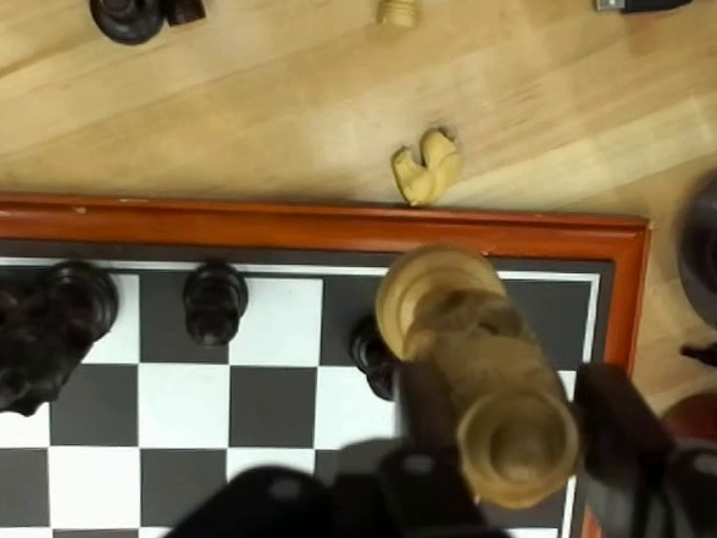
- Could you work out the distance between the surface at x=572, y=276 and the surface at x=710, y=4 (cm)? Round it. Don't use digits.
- Fourteen centimetres
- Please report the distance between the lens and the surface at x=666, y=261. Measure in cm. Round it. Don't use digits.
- Forty-three centimetres
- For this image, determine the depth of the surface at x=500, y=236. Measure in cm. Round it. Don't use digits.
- Forty centimetres
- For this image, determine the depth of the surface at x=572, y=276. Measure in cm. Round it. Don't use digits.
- Forty centimetres
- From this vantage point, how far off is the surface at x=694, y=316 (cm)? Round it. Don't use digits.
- Forty-four centimetres
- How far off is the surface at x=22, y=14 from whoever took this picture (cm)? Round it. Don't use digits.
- Thirty-eight centimetres
